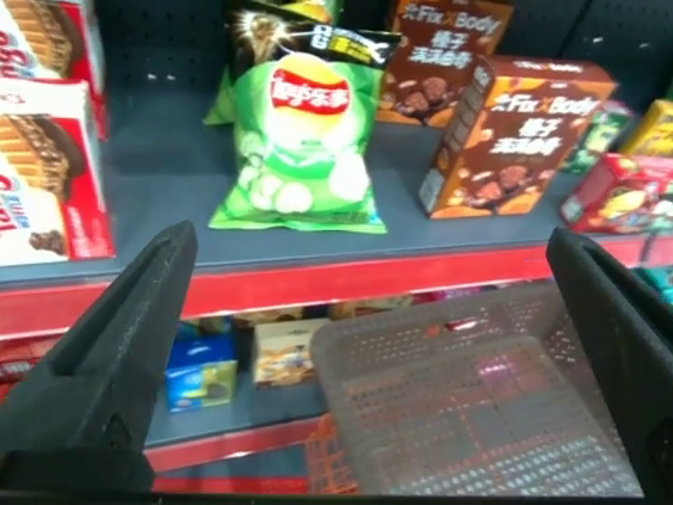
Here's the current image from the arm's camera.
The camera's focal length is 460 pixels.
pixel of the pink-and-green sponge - pink-and-green sponge not found
the cart near <429, 337> depth from viewpoint - 0.54 m
depth of point <6, 87> - 0.29 m
